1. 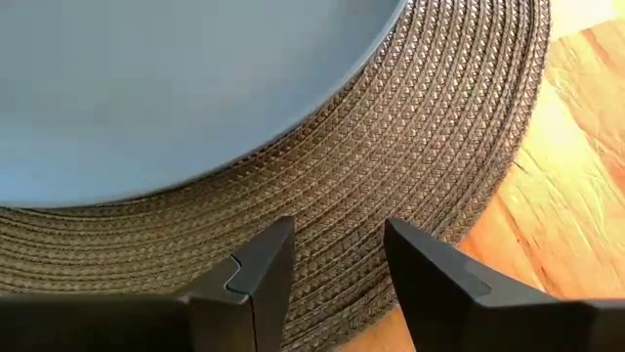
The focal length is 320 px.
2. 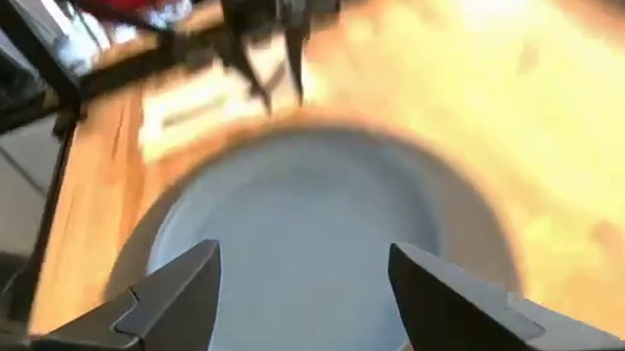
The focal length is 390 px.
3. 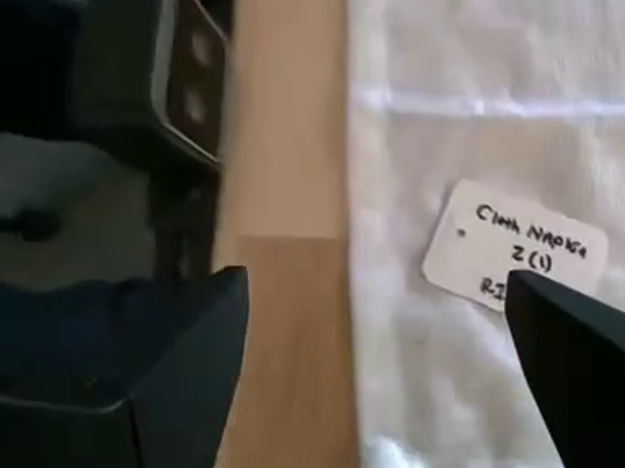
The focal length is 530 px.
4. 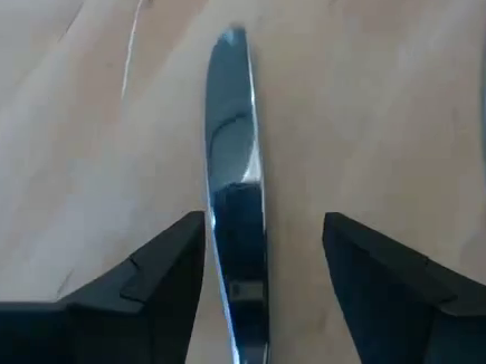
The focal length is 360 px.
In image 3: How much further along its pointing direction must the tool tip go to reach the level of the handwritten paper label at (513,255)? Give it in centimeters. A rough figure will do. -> 5 centimetres from the fingertips.
